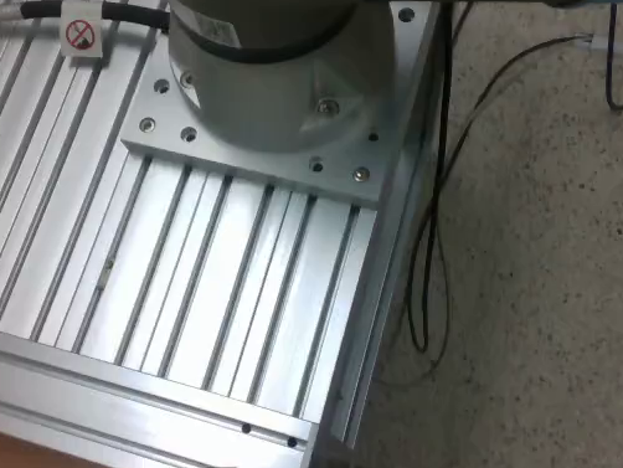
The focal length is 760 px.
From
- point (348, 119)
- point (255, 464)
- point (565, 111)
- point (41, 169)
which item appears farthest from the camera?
point (565, 111)

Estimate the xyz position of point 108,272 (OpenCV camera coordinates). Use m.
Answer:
(-0.140, 0.026, 0.521)

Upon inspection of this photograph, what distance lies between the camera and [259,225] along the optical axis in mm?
520

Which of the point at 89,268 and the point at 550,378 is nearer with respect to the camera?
the point at 89,268

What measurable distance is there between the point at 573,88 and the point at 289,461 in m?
1.11

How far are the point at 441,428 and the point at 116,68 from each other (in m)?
0.86

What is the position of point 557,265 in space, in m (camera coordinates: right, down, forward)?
(0.411, 0.052, 1.281)

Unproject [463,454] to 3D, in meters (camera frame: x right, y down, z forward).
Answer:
(0.237, 0.346, 1.204)

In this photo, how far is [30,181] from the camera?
54.6 cm

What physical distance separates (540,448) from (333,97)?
2.950ft

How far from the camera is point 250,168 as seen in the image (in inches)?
19.95

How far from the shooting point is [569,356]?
4.044 feet

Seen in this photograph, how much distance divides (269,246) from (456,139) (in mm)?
924

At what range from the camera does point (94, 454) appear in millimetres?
479

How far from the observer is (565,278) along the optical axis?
1.27m

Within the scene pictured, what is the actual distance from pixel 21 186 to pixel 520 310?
920 millimetres

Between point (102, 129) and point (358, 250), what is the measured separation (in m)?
0.21

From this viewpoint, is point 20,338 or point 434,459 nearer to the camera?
point 20,338

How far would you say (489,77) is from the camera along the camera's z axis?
1.40 m

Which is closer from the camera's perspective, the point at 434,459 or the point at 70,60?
the point at 70,60

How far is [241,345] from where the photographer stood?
496 mm

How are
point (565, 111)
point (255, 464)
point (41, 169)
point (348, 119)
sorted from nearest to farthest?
point (255, 464) < point (348, 119) < point (41, 169) < point (565, 111)

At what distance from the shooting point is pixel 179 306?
0.50 meters
